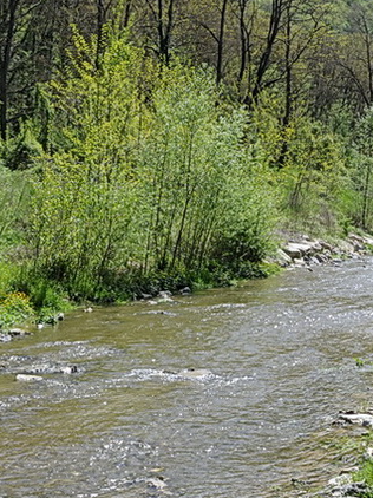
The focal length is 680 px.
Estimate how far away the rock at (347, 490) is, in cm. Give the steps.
Opposite edges: (330, 490), (368, 494)
Real size ≈ 31.5 cm
Size in pixels = √((368 − 330)² + (494 − 490)²) = 38 px
Distance from the camera = focal length × real size ÷ size in pixels = 680 × 31.5 ÷ 38 = 563.7 cm
